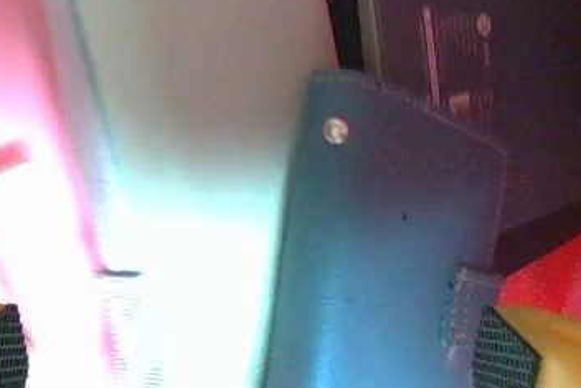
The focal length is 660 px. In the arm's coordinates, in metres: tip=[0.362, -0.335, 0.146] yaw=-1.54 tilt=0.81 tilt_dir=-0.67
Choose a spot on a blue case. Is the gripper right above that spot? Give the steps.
Blue case: at (383, 278)
Where the gripper would land: (94, 283)
Error right in the picture ≈ 0.067 m
Error up in the picture ≈ -0.001 m
Picture right, in the arm's axes = (cos(yaw), sin(yaw)) = (cos(-1.54), sin(-1.54)) = (0.031, -1.000)
Picture up, in the arm's axes = (-sin(yaw), cos(yaw)) = (1.000, 0.031)
Move = error right · picture right + error up · picture up = 0.067 · (0.031, -1.000) + (-0.001) · (1.000, 0.031) = (0.001, -0.067) m
Goal = tip + move = (0.362, -0.335) + (0.001, -0.067) = (0.363, -0.402) m
Distance to move = √(0.001² + (-0.067)²) = 0.067 m
Lined up (within 0.02 m)? 0.067 ≥ 0.02, so no
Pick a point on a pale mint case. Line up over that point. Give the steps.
Pale mint case: at (160, 80)
Where the gripper would land: (94, 283)
Error right in the picture ≈ 0.014 m
Error up in the picture ≈ 0.047 m
Picture right, in the arm's axes = (cos(yaw), sin(yaw)) = (cos(-1.54), sin(-1.54)) = (0.031, -1.000)
Picture up, in the arm's axes = (-sin(yaw), cos(yaw)) = (1.000, 0.031)
Move = error right · picture right + error up · picture up = 0.014 · (0.031, -1.000) + 0.047 · (1.000, 0.031) = (0.047, -0.013) m
Goal = tip + move = (0.362, -0.335) + (0.047, -0.013) = (0.409, -0.348) m
Distance to move = √(0.047² + (-0.013)²) = 0.049 m
Lined up to begin with (within 0.02 m)? 0.049 ≥ 0.02, so no
